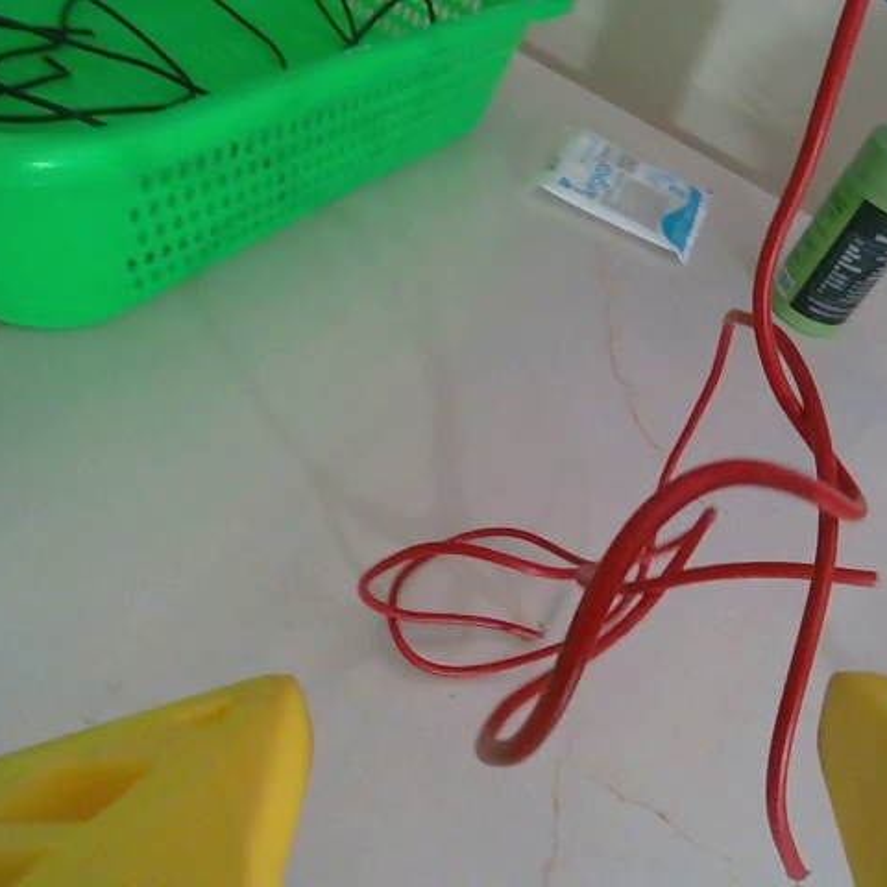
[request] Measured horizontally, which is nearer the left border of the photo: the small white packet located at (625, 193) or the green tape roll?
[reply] the small white packet
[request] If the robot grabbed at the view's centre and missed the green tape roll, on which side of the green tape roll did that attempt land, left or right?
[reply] left
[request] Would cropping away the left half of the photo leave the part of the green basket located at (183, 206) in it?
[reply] no
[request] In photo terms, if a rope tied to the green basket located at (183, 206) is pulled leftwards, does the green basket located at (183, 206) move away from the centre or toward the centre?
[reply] away from the centre
